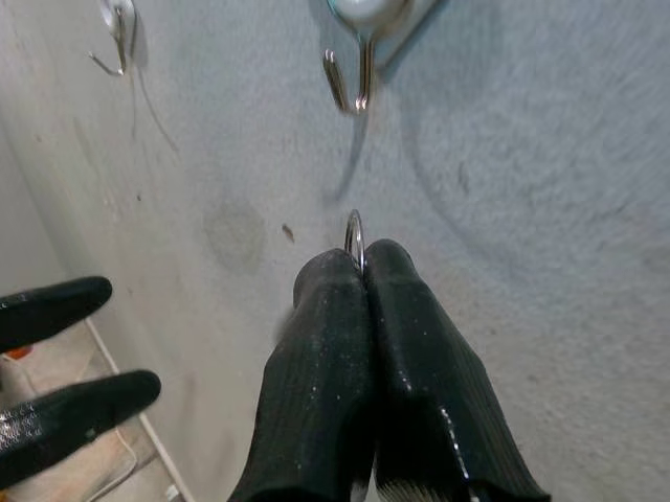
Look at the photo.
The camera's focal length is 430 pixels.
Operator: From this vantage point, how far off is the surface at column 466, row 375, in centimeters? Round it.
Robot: Approximately 6 cm.
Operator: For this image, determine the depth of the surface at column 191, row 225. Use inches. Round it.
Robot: Approximately 12 in.
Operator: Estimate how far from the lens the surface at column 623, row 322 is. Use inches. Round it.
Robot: Approximately 4 in.
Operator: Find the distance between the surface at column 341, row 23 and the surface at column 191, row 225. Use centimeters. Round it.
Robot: Approximately 22 cm.
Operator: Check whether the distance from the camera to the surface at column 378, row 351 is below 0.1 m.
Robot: Yes.
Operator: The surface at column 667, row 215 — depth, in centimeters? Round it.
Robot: Approximately 9 cm.
